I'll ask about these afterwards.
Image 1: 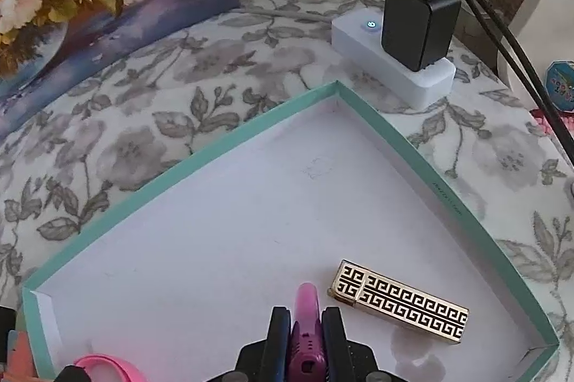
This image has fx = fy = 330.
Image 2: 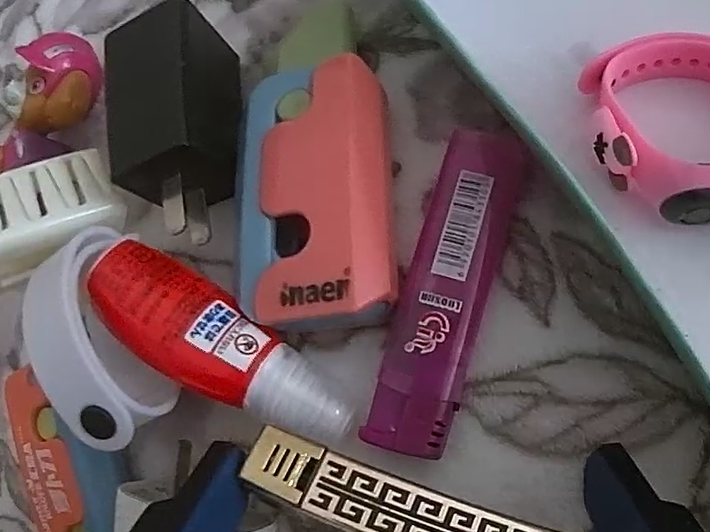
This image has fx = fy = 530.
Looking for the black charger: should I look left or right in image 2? left
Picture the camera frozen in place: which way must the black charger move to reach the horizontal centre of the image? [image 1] left
